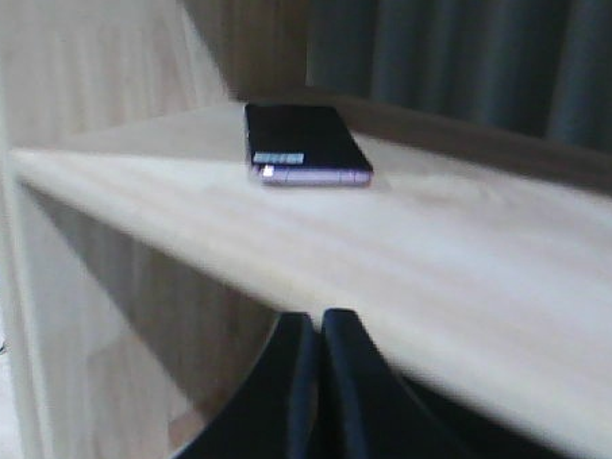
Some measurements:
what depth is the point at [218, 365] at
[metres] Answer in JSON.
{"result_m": 0.670}

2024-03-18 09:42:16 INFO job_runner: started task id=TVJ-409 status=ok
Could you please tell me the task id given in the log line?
TVJ-409

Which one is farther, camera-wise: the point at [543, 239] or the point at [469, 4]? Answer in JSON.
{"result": "point at [469, 4]"}

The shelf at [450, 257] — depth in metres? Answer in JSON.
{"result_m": 0.317}

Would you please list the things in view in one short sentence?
In view are a light wooden shelf, a flat dark phone-like object with a purplish edge, a grey ridged backdrop and the dark gripper fingers.

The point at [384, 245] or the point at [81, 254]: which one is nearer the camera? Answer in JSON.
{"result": "point at [384, 245]"}

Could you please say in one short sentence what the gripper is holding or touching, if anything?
The gripper does not appear to be holding or touching anything.

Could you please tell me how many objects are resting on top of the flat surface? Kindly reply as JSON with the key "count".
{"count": 1}

